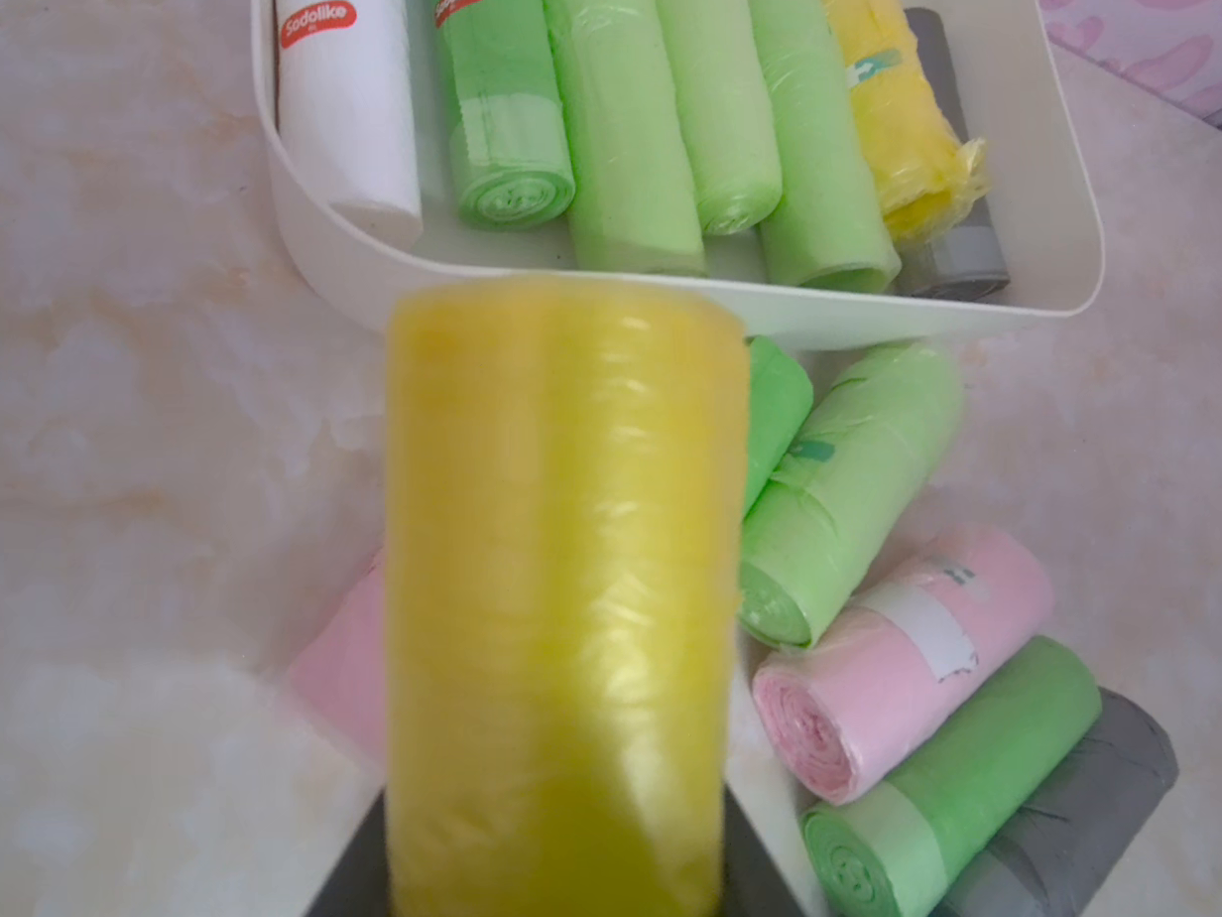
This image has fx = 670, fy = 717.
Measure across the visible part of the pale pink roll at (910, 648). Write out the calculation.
True size ≈ 13.5 cm
Edges: (780, 755), (1029, 552)
Size in pixels = √((1029 - 780)² + (755 - 552)²) = 321 px
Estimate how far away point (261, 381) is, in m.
0.226
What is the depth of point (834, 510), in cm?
24.9
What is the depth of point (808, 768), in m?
0.258
